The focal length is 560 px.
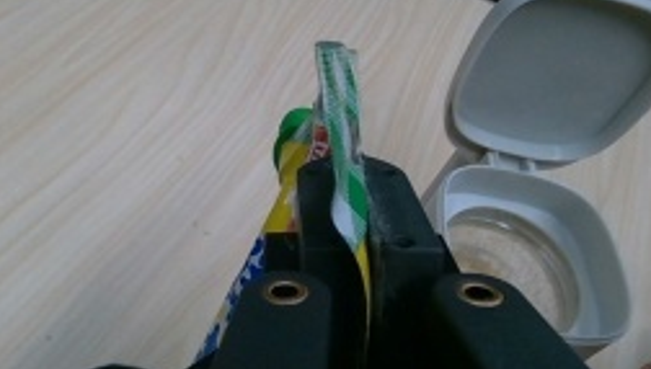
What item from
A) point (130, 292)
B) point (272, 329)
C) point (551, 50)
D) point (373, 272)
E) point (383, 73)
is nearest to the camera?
point (272, 329)

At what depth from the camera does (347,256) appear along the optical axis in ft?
0.286

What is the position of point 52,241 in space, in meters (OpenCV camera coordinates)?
(-0.137, 0.029, 0.274)

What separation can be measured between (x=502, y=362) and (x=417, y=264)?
23mm

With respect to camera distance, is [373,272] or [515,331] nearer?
[515,331]

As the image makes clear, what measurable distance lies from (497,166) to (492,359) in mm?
182

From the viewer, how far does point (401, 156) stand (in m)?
0.374

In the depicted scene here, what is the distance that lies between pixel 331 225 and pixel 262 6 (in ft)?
1.244

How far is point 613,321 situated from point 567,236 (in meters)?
0.043

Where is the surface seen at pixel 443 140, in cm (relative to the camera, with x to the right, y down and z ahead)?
(8.1, -3.1, 39.4)

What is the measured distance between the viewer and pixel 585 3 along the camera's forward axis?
0.631 feet

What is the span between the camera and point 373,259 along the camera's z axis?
88mm

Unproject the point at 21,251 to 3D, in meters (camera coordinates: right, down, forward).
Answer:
(-0.149, 0.033, 0.266)

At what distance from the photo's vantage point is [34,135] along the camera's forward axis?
0.309 meters

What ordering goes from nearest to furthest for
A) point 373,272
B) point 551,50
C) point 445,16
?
point 373,272 < point 551,50 < point 445,16

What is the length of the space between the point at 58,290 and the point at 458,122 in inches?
7.80

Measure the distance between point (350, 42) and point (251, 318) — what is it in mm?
390

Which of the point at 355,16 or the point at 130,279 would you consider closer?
the point at 130,279

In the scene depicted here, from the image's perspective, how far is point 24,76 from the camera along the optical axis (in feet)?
1.092

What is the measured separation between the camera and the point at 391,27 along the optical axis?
1.516 ft

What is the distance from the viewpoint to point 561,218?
0.241 metres

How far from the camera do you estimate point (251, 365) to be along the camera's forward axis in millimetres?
60

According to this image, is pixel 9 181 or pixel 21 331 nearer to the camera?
pixel 21 331
